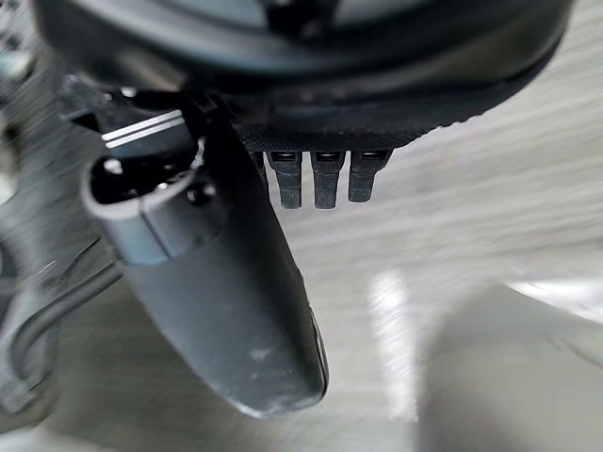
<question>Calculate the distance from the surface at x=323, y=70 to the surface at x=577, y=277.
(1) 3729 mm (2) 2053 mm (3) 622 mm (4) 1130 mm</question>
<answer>3</answer>
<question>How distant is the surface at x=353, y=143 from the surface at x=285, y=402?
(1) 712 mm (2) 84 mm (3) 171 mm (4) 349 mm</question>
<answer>2</answer>
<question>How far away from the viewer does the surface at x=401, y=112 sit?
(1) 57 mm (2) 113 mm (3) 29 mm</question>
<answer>1</answer>
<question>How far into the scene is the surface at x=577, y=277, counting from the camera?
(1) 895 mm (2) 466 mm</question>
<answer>2</answer>
